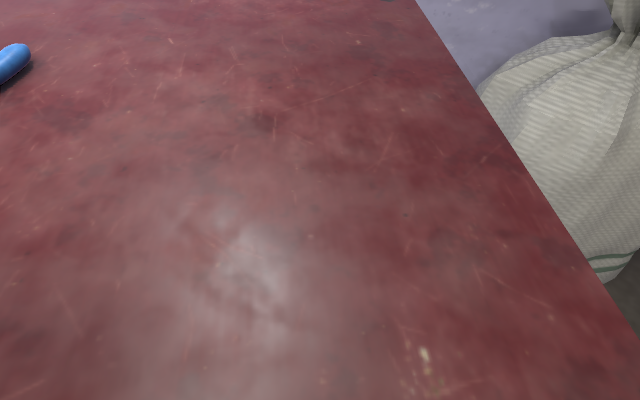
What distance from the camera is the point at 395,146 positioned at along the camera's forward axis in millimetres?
247

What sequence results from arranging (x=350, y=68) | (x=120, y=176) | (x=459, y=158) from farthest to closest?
(x=350, y=68), (x=459, y=158), (x=120, y=176)

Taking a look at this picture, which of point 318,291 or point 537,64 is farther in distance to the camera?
point 537,64

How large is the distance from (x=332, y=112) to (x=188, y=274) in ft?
0.475

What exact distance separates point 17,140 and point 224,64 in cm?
14.3

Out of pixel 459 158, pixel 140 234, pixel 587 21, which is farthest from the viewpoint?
pixel 587 21

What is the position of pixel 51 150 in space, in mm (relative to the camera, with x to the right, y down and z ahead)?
(-153, -28, 230)

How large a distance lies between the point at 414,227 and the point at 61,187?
0.606 feet

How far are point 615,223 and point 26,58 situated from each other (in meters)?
0.951

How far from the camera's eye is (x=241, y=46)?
0.325 metres

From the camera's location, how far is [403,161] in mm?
238

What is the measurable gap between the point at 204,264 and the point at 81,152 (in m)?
0.112

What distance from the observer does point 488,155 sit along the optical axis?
0.246 m

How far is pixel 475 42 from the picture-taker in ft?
2.880

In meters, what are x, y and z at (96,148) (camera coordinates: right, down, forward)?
(-0.129, -0.030, 0.233)

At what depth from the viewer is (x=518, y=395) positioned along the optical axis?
5.90 inches

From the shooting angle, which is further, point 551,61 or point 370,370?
point 551,61

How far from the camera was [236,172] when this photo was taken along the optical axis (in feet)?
0.737

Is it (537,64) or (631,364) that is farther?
(537,64)

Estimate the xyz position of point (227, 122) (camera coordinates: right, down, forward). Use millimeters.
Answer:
(-59, -49, 256)

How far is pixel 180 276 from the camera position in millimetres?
178

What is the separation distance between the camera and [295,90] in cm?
28.5

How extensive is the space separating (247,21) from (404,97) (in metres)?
0.168
